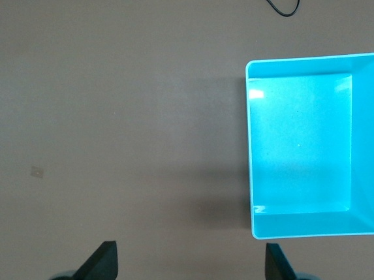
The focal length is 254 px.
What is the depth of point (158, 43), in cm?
52.8
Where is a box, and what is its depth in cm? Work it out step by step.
Pixel: (367, 140)
Opposite edges: (316, 58), (324, 236)
Span in pixels = √((324 − 316)² + (236 − 58)²) = 178 px
Actual span ≈ 31.7 cm
Distance from the camera = focal length × actual span ÷ span in pixels = 254 × 31.7 ÷ 178 = 45.2 cm
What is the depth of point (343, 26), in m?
0.511
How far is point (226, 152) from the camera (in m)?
0.549
